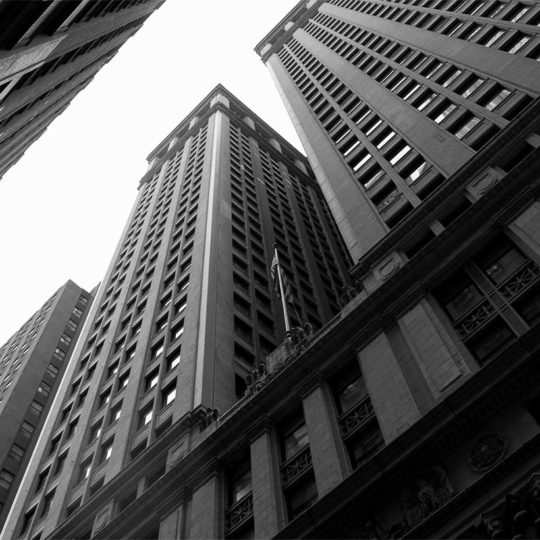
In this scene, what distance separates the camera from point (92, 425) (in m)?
45.5

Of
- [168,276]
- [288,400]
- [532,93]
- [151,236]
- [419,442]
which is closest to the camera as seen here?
[419,442]

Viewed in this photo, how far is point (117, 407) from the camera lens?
4512 centimetres

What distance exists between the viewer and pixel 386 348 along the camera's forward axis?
2873 centimetres

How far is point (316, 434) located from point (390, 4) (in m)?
62.8

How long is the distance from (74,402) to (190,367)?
51.6ft

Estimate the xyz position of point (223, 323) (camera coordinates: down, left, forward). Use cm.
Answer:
(351, 307, 4488)

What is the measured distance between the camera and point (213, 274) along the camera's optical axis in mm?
50000

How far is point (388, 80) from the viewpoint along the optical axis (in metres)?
58.2

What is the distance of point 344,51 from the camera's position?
7612cm

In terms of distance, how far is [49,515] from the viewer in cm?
3912

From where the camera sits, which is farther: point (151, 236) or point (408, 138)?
point (151, 236)

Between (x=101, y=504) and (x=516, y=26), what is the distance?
137 ft

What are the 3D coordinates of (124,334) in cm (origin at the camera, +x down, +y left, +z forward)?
(518, 1172, 5475)

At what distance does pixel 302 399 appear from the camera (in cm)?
3025

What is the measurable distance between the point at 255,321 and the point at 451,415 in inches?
1064

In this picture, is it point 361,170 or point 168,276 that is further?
point 168,276

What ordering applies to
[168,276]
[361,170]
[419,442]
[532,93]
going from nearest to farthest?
[419,442] < [532,93] < [361,170] < [168,276]

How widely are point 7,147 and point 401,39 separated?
38034 millimetres

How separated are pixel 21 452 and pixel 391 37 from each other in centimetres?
5512

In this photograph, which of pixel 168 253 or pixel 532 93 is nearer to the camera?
pixel 532 93

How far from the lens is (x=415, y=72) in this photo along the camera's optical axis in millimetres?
55562

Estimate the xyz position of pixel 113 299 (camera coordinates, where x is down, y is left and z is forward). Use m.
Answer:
(2.80, 14.93, 64.75)
